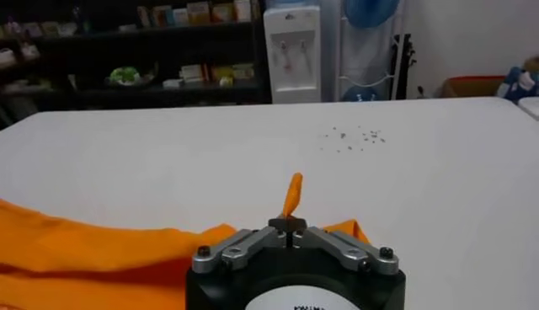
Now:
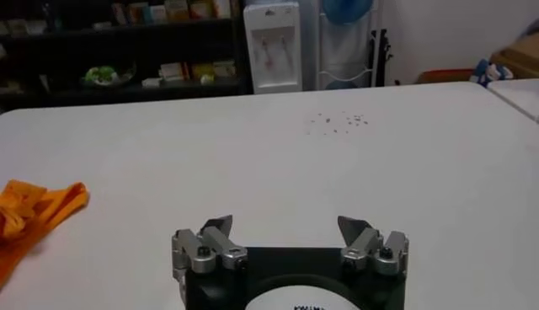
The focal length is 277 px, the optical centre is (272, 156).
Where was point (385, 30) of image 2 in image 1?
[409, 35]
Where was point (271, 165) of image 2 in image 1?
[283, 182]
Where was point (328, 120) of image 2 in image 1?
[344, 135]
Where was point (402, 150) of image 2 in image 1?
[420, 171]
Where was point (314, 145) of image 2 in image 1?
[328, 161]
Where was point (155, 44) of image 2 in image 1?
[177, 46]
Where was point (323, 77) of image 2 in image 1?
[343, 83]
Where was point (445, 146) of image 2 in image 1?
[468, 169]
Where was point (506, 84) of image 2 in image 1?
[536, 102]
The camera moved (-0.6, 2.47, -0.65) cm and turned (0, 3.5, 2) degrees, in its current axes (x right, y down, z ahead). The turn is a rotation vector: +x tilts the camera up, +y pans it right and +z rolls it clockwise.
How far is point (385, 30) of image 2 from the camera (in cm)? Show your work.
In image 1: (409, 35)
Lens distortion: small
Without the rotation = (409, 35) rotated by (0, -3.5, -2) degrees = (384, 34)
Parallax in y = 34 - 30 = 4 px, too small to triangulate
Depth: about 171.1 cm
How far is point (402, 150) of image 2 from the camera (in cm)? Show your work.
In image 1: (420, 171)
Lens distortion: small
Without the rotation = (420, 171) rotated by (0, -3.5, -2) degrees = (399, 166)
Parallax in y = 166 - 150 = 16 px
Pixels from centre = 166 - 156 = 10 px
Depth = (focal length * move down - pixels from centre * move ahead) / parallax = (277 * 2.47 - 10 * (-0.65)) / 16 = (684.19 - (-6.5)) / 16 = 690.69 / 16 = 43.2 cm
